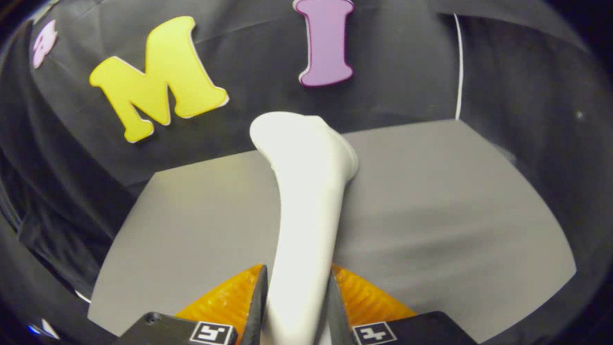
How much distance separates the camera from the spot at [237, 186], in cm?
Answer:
That's 28.1 centimetres.
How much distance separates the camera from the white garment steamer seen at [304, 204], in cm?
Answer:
That's 15.8 centimetres.
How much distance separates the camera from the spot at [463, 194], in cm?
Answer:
That's 20.4 centimetres.
